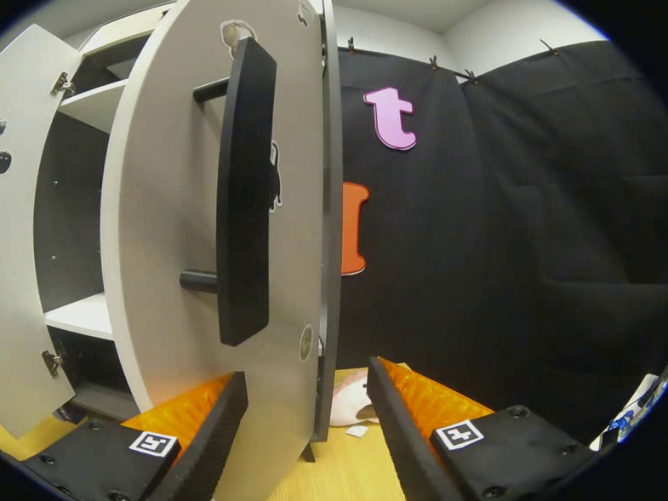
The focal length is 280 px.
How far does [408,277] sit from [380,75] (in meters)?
0.917

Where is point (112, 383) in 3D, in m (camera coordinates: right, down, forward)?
(-0.485, 0.346, 0.387)

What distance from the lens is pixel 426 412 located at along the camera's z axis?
0.088 m

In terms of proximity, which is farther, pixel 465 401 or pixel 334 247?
pixel 334 247

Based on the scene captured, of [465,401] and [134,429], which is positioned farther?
[465,401]

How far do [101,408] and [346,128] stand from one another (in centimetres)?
113.4

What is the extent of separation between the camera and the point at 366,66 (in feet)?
2.870

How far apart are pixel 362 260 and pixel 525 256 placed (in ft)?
2.004

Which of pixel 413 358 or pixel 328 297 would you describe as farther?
pixel 413 358

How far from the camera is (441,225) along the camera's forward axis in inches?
36.93

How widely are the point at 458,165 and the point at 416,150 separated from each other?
188 millimetres

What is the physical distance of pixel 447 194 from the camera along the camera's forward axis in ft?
3.078

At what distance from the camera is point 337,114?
1.066 feet

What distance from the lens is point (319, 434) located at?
1.209 feet

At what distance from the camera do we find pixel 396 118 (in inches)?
35.37

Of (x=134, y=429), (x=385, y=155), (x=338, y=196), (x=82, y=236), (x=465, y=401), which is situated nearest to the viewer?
(x=134, y=429)

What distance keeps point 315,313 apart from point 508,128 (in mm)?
1085

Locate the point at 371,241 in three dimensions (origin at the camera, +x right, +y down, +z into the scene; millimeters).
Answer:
(126, -35, 900)

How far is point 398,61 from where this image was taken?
908 millimetres

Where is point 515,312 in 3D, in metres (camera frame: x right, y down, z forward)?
(0.684, 0.253, 0.825)

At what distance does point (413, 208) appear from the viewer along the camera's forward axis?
91.9 centimetres

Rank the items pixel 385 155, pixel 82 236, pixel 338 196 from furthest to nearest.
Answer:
pixel 385 155
pixel 82 236
pixel 338 196

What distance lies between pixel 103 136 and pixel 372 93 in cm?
91.8
